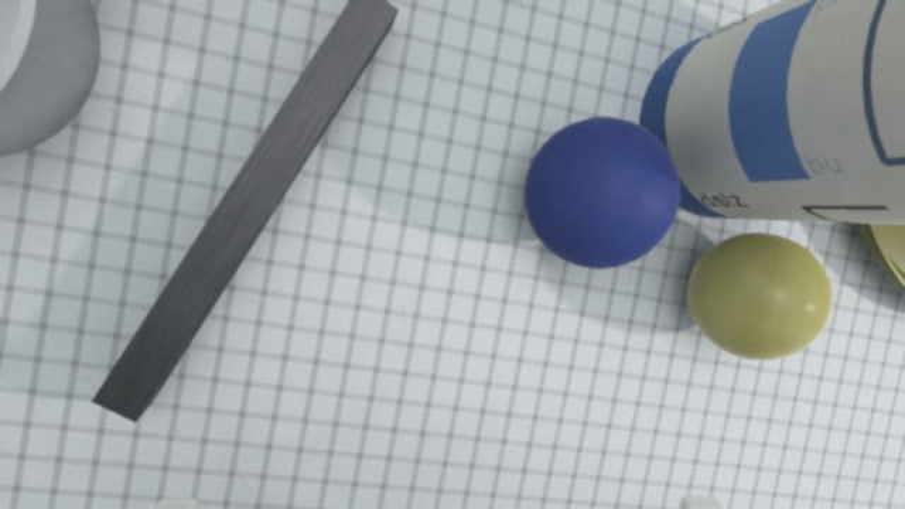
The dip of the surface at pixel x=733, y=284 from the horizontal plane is 62 deg.
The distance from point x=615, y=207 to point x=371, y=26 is 8 centimetres.
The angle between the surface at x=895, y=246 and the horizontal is 0 deg.
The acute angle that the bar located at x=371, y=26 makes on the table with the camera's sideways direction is 57 deg.
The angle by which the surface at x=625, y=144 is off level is 36 deg.
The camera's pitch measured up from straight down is 14 deg.
